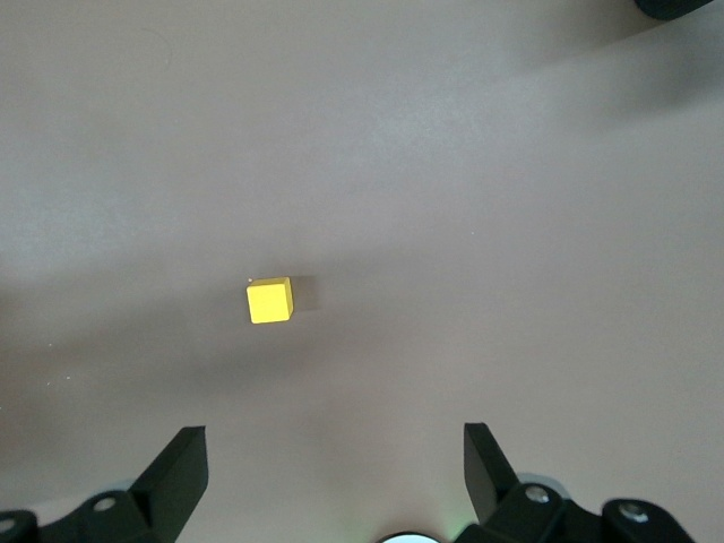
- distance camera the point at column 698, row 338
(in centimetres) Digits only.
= 61.5
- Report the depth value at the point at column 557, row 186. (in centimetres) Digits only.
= 57.6
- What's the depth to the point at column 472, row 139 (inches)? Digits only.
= 22.3
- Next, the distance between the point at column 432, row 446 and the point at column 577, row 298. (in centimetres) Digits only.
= 30.0
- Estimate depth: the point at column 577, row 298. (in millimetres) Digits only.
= 606
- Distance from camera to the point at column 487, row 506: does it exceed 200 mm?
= No
